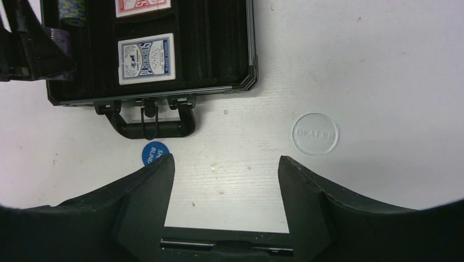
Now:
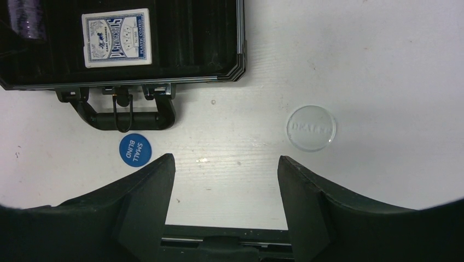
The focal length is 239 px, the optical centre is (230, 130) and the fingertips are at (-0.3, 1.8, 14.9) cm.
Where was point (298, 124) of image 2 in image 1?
[303, 130]
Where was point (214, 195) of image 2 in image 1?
[227, 199]
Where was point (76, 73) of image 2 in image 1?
[111, 89]
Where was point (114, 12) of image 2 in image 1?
[145, 38]
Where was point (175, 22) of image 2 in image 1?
[196, 43]
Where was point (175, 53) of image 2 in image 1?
[195, 70]
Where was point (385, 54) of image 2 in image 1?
[380, 65]
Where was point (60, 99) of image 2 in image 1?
[97, 112]
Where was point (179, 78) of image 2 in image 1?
[198, 89]
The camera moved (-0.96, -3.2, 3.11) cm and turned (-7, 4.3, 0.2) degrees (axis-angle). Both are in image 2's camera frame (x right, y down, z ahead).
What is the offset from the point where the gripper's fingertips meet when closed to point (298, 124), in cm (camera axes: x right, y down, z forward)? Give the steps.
Match in image 1: (303, 130)
Lens distortion: small
Without the rotation = (303, 130) rotated by (7, -4.3, -0.2) degrees = (284, 101)
Disparity in y = 101 − 124 = -23 px
Pixels from centre = 101 − 130 = -29 px
Depth = (focal length × move down − pixels from centre × move ahead) / disparity = (239 × (-3.2) − (-29) × 3.11) / (-23) = (-764.8 − (-90.19)) / (-23) = -674.61 / (-23) = 29.3 cm
Right of the camera = (x − centre x) × depth / focal length = (298 − 230) × 29.3 / 239 = 8.3 cm
Down from the camera = (y − centre y) × depth / focal length = (124 − 130) × 29.3 / 239 = -0.7 cm
From the fingertips = (right, down, depth) − fingertips = (8.3, -0.7, 29.3) − (-0.3, 1.8, 14.9) = (8.6, -2.5, 14.4) cm
Between the fingers? no
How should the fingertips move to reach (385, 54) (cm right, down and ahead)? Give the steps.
Match in image 1: (380, 65)
Lens distortion: small
Without the rotation = (380, 65) rotated by (7, -4.3, -0.2) degrees = (361, 36)
Disparity in x = 361 − 385 = -24 px
Pixels from centre = 361 − 230 = 131 px
Depth = (focal length × move right − pixels from centre × move ahead) / disparity = (239 × (-0.96) − 131 × 3.11) / (-24) = (-229.44 − 407.41) / (-24) = -636.85 / (-24) = 26.5 cm
Right of the camera ≈ 17.5 cm
Down from the camera ≈ -8.6 cm
From the fingertips = (right, down, depth) − fingertips = (17.5, -8.6, 26.5) − (-0.3, 1.8, 14.9) = (17.8, -10.4, 11.6) cm
Between the fingers? no
